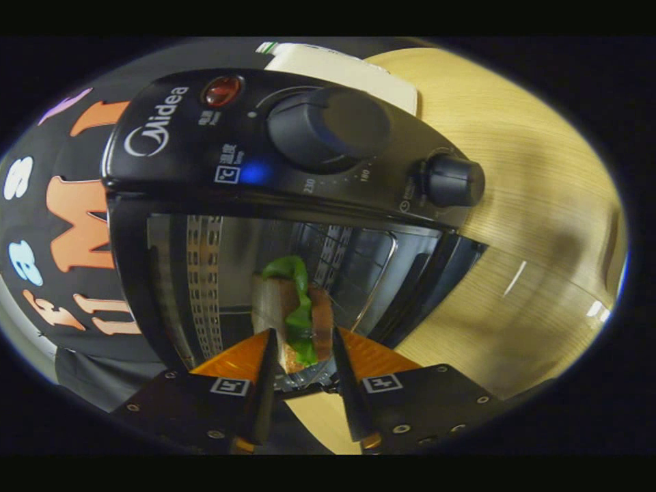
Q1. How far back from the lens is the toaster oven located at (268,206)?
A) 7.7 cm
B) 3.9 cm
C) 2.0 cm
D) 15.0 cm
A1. A

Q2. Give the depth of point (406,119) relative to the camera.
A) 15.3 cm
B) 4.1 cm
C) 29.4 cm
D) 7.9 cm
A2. D

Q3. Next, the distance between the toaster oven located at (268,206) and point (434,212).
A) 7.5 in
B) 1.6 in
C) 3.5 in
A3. C

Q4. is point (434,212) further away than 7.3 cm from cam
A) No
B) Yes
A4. B

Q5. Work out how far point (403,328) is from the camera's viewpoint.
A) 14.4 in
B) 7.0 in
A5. B

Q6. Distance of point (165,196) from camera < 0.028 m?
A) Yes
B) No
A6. B

